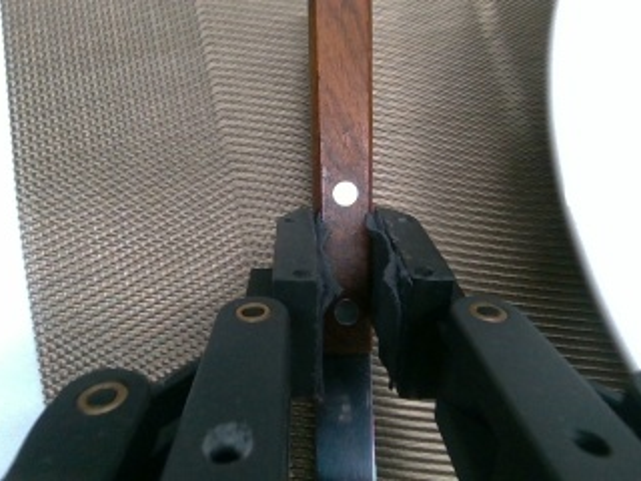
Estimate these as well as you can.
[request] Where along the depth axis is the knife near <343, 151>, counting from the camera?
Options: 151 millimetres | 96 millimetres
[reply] 96 millimetres
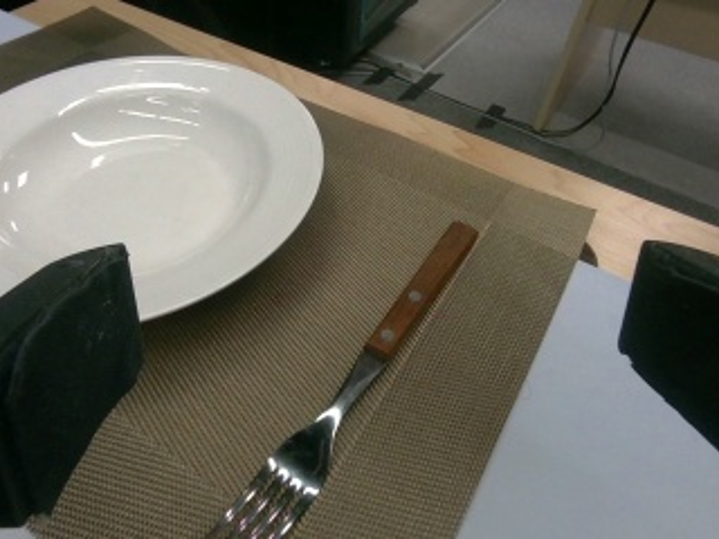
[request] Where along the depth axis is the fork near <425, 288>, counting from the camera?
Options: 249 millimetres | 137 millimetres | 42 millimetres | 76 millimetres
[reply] 249 millimetres
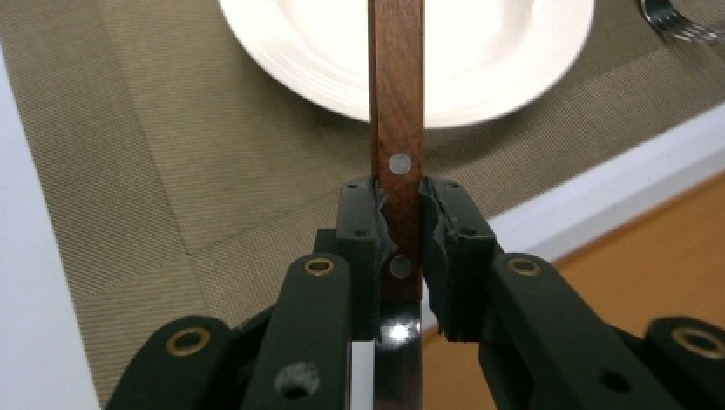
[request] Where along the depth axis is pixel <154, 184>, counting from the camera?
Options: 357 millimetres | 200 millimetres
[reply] 200 millimetres
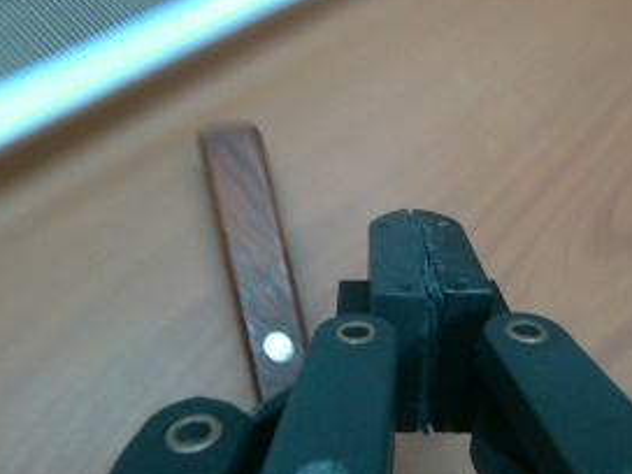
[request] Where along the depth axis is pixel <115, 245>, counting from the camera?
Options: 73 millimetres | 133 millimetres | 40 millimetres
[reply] 133 millimetres
